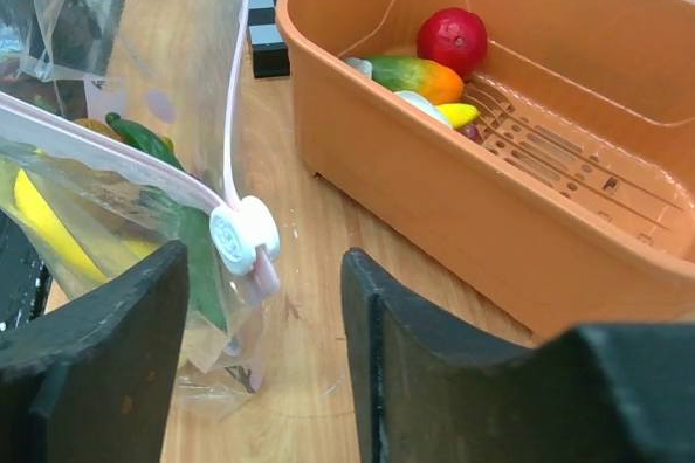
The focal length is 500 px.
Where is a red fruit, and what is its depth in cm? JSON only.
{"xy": [452, 37], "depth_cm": 50.0}
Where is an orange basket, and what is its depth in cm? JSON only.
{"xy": [514, 215], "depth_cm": 31.1}
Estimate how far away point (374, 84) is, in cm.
33.2
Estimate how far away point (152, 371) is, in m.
0.104
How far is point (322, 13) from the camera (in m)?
0.460
